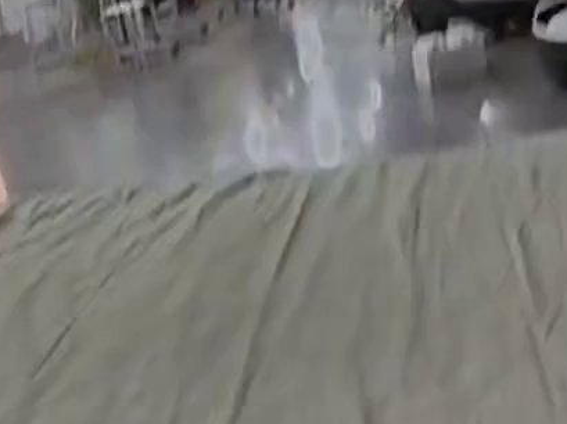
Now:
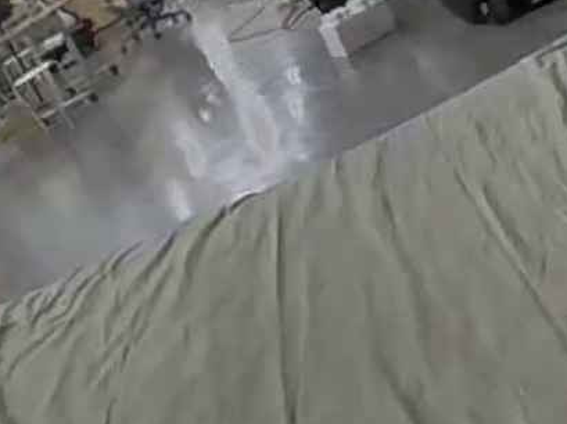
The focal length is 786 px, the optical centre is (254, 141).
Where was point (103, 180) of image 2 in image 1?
[160, 131]
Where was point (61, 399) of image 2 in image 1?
[28, 300]
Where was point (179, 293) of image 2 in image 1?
[182, 237]
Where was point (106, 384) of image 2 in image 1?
[77, 299]
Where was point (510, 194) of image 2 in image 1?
[544, 242]
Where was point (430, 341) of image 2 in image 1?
[412, 357]
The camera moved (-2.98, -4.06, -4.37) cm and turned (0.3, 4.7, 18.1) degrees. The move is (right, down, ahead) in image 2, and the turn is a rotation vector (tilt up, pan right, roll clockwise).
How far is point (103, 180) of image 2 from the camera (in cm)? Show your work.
Match in image 1: (160, 131)
Lens distortion: small
With the camera's turn undone = (160, 131) rotated by (-0.3, -4.7, -18.1) degrees = (97, 175)
Parallax in x = 97 - 103 = -6 px, too small to triangulate
Estimated depth: about 380.1 cm
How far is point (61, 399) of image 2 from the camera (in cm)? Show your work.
Match in image 1: (28, 300)
Lens distortion: too large to triangulate
Estimated depth: about 93.3 cm
